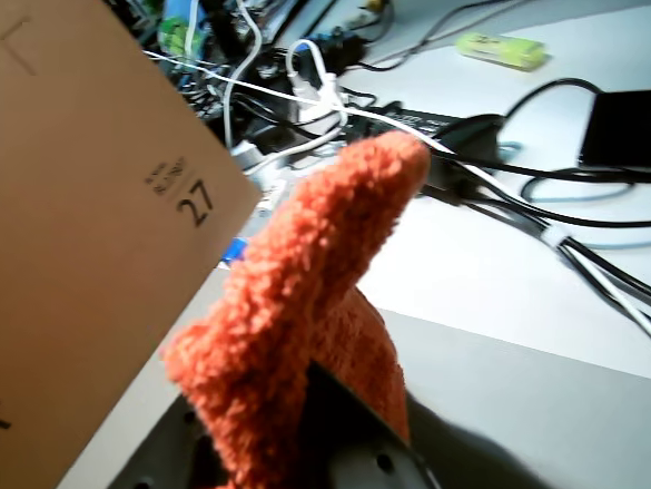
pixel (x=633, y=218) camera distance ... 0.247 metres
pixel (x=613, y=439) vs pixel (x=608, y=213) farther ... pixel (x=608, y=213)
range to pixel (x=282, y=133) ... 0.449 metres
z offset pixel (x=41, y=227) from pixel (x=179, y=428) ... 0.209 metres
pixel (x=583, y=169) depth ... 0.279 metres
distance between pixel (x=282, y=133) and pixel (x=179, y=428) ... 0.401 metres
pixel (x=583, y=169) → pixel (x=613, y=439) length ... 0.174 metres
